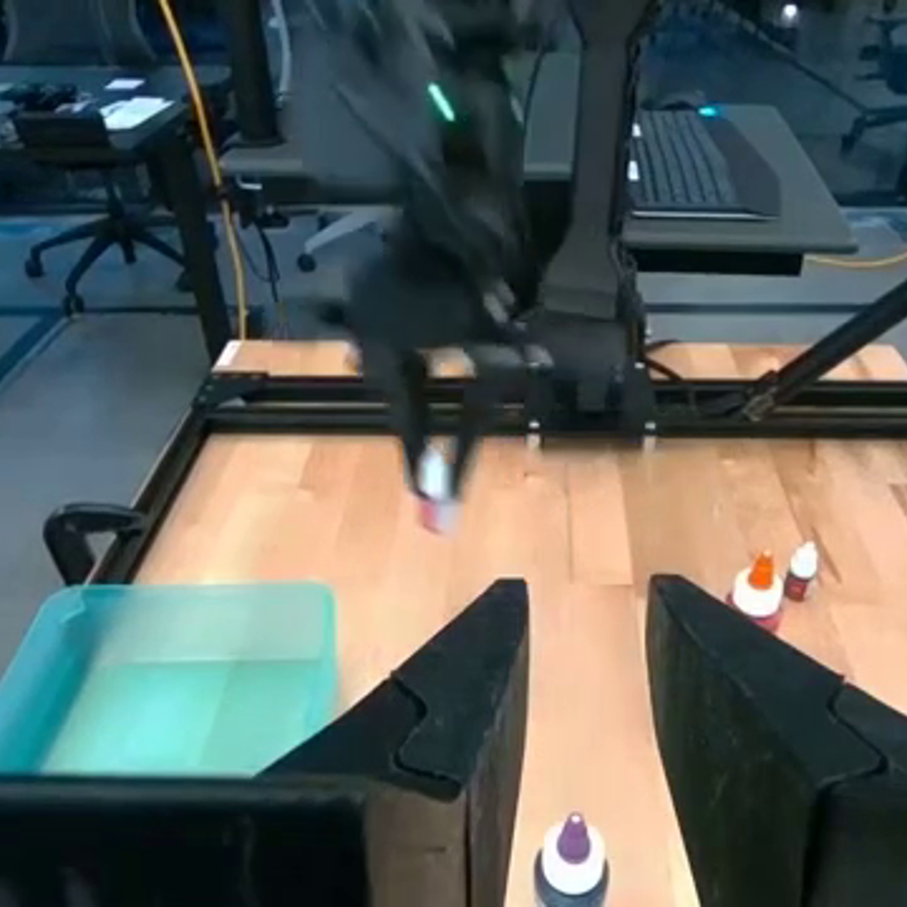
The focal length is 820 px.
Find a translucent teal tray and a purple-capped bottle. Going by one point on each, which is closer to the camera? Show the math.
Translucent teal tray: pixel (170, 678), depth ≈ 55.0 cm
Purple-capped bottle: pixel (568, 870), depth ≈ 35.3 cm
Comparison: 35.3 < 55.0
Answer: purple-capped bottle
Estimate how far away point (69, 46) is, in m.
2.77
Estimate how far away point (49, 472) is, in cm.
208.2
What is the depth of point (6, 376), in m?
2.46
